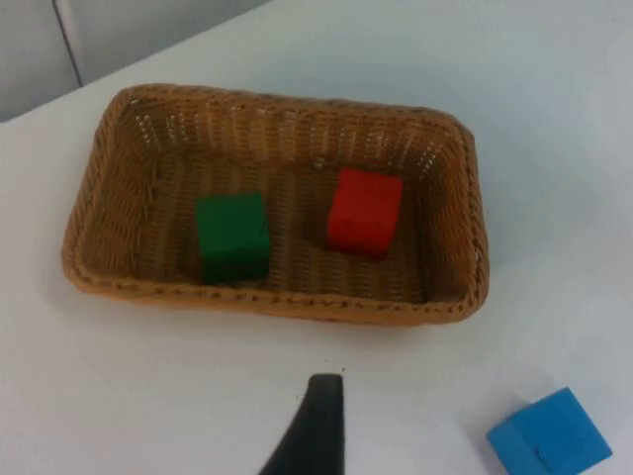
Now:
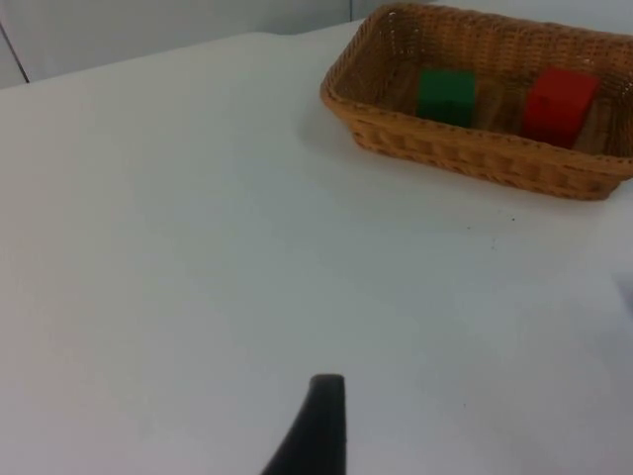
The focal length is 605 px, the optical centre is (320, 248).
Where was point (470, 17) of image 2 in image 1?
[237, 100]
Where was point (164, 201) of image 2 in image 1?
out of view
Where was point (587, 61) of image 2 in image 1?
[379, 139]
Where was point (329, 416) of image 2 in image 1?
on the gripper
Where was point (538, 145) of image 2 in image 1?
[359, 303]
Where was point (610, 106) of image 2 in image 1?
[411, 184]
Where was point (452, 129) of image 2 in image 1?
[254, 296]
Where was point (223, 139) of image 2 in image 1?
out of view
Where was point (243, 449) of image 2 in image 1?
out of view
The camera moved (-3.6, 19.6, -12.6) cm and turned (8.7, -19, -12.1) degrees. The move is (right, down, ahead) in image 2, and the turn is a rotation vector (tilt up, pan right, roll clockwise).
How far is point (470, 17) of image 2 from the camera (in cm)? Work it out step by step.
Same point in image 1: (237, 100)
Lens distortion: small
With the camera's turn undone = (237, 100) rotated by (-8.7, 19, 12.1) degrees = (461, 200)
Disparity in y = 200 - 17 = 183 px
Pixels from centre = 200 - 248 = -48 px
Depth = (focal length * move down - pixels from centre * move ahead) / disparity = (605 * 19.6 - (-48) * (-12.6)) / 183 = (11858 - 604.8) / 183 = 11253.2 / 183 = 61.5 cm
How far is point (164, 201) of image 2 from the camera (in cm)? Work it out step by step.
Same point in image 1: out of view, so can't triangulate
Depth by eye ~ 56.2 cm
